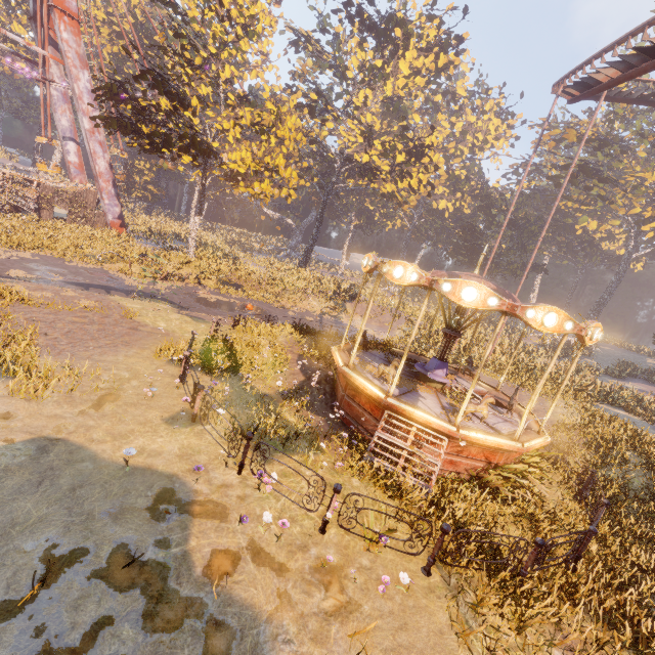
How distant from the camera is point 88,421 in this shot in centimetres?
695

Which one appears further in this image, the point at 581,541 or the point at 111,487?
the point at 581,541

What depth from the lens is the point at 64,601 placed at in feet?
13.0

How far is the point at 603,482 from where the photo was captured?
10.9 meters

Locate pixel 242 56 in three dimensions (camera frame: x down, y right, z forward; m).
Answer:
(-17.54, -5.54, 21.22)

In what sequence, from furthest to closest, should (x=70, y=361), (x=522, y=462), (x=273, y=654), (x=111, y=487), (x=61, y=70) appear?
(x=61, y=70) > (x=522, y=462) > (x=70, y=361) > (x=111, y=487) > (x=273, y=654)

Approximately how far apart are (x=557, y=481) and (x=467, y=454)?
12.7ft

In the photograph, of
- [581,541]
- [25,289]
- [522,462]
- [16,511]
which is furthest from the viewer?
[25,289]

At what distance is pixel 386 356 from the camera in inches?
570

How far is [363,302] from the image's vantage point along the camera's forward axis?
1252 inches

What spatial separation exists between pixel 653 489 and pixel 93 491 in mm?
15503

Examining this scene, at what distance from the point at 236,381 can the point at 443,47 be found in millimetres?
41230

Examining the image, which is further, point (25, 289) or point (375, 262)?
point (25, 289)

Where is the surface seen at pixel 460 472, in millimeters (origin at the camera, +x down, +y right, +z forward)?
(4208, 3851, 9516)

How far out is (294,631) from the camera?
4.39m

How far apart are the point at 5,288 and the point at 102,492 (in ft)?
35.7

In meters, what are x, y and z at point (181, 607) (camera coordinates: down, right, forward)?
(3.64, -1.90, 4.26)

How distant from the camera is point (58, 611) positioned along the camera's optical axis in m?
3.84

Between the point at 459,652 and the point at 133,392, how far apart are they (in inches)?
328

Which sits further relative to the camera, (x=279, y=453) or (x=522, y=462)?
(x=522, y=462)

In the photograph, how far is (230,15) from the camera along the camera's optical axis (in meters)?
20.1

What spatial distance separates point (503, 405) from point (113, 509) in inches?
510

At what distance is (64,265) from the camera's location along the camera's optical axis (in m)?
19.1
